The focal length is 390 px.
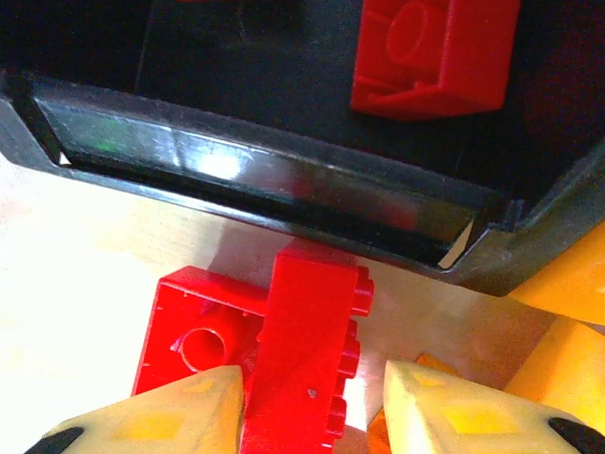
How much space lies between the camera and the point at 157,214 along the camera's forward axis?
12.3 centimetres

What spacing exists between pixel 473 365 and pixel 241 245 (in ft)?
0.262

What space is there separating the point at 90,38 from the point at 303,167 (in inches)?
2.53

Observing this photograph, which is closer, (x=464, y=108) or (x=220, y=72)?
(x=464, y=108)

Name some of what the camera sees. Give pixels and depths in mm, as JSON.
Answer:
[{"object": "upturned red brick", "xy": [189, 330], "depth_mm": 112}]

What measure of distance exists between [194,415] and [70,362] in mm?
88

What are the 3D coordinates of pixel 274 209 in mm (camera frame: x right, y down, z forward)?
(-6, -4, 86)

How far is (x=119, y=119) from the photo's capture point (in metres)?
0.076

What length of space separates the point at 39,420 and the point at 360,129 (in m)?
0.145

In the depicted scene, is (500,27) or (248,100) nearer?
(500,27)

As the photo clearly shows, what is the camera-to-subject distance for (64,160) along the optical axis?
0.089m

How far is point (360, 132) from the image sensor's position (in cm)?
11.1

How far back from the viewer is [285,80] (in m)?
0.112

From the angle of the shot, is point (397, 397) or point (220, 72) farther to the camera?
point (220, 72)

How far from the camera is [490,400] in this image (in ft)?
0.227

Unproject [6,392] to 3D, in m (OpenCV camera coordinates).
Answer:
(-0.102, 0.057, 0.134)

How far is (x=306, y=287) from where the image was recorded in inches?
3.51

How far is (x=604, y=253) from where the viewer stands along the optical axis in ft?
0.207
